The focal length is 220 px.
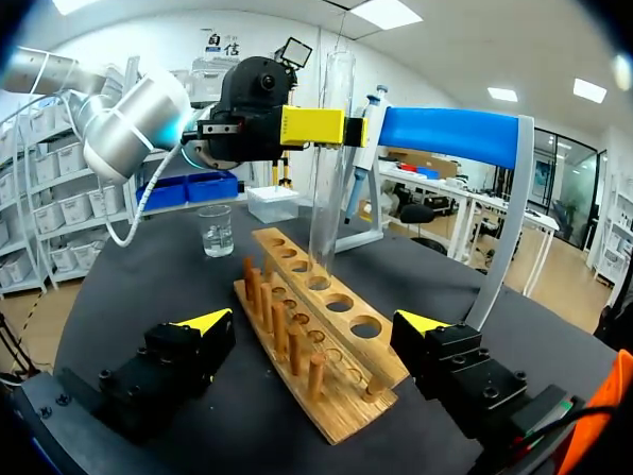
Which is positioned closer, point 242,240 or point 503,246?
point 503,246

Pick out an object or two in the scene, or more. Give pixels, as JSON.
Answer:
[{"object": "pipette", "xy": [371, 122]}]

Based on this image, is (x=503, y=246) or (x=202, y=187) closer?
(x=503, y=246)

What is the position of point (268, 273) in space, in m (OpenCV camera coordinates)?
(-0.066, 0.050, 0.301)

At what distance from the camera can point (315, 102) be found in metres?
2.336

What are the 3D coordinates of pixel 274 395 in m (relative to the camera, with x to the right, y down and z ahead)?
(-0.037, 0.141, 0.161)

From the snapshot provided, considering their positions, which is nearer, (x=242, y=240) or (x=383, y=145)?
(x=383, y=145)

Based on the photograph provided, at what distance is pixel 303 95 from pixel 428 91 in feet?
9.541

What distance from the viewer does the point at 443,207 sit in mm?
3306

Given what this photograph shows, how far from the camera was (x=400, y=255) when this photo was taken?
41.8 centimetres

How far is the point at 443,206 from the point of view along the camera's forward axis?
130.15 inches

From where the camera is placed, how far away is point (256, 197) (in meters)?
0.555

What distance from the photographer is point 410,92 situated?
3.112m

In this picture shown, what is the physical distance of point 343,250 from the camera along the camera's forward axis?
430mm

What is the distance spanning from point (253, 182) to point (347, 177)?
1.980 meters

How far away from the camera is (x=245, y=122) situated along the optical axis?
0.531 ft

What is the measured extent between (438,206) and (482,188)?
9.229 feet

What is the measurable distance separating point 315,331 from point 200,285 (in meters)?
0.195
